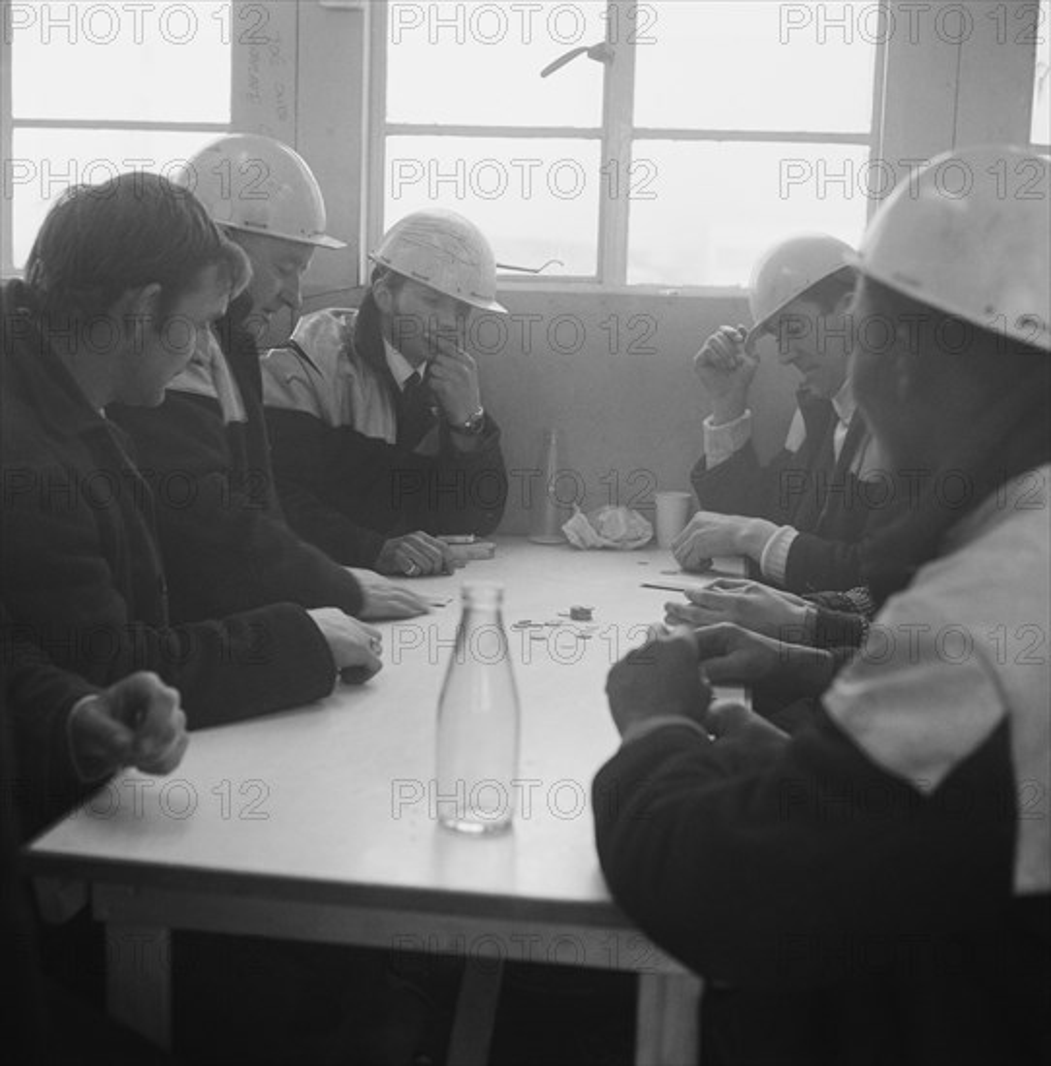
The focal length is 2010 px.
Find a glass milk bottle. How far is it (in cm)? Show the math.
Pixel: (477, 721)
Opposite edges: (474, 832), (483, 584)
Apparent size = sqrt((483 - 474)**2 + (832 - 584)**2) = 248 px
True size ~ 25.3 cm
Depth = focal length * true size / apparent size = 2010 * 25.3 / 248 = 205.1 cm
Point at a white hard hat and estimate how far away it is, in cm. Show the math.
Pixel: (258, 188)
Opposite edges: (194, 156), (344, 243)
Apparent size = sqrt((344 - 194)**2 + (243 - 156)**2) = 173 px
True size ~ 28.5 cm
Depth = focal length * true size / apparent size = 2010 * 28.5 / 173 = 331.1 cm
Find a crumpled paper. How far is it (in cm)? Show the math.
Pixel: (607, 530)
Opposite edges: (563, 528), (652, 532)
Apparent size = sqrt((652 - 563)**2 + (532 - 528)**2) = 89 px
True size ~ 16.3 cm
Depth = focal length * true size / apparent size = 2010 * 16.3 / 89 = 368.1 cm
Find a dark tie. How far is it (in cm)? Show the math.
Pixel: (414, 411)
Opposite edges: (410, 446), (417, 371)
Apparent size = sqrt((417 - 410)**2 + (446 - 371)**2) = 75 px
True size ~ 13.7 cm
Depth = focal length * true size / apparent size = 2010 * 13.7 / 75 = 367.2 cm
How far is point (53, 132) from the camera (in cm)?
408.8
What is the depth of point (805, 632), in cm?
261.9
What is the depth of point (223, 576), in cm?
266.5
